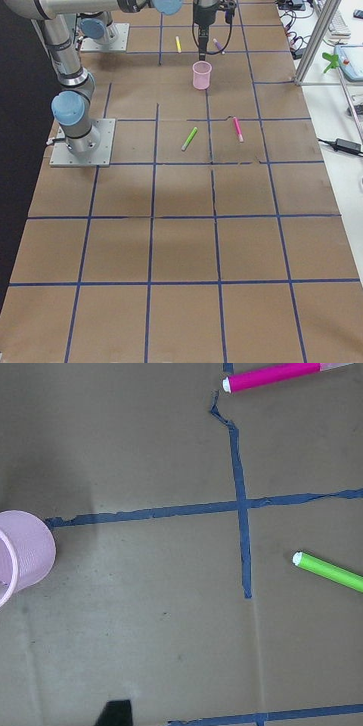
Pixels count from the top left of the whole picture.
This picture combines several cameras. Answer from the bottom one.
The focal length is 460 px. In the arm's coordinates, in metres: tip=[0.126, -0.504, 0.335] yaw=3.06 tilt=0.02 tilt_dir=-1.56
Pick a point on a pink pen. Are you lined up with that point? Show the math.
Pink pen: at (288, 370)
Spot straight below the gripper: (250, 572)
Gap right in the image ≈ 0.039 m
Gap up in the image ≈ 0.206 m
Image right, in the arm's axes = (cos(yaw), sin(yaw)) = (cos(3.06), sin(3.06)) = (-0.997, 0.082)
Image up, in the arm's axes = (-sin(yaw), cos(yaw)) = (-0.082, -0.997)
Move = gap right * image right + gap up * image up = 0.039 * (-0.997, 0.082) + 0.206 * (-0.082, -0.997) = (-0.056, -0.202) m
Goal = tip + move = (0.126, -0.504) + (-0.056, -0.202) = (0.070, -0.706) m
Distance to move = sqrt((-0.056)^2 + (-0.202)^2) = 0.210 m
Lined up (within 0.02 m)? 0.210 >= 0.02, so no
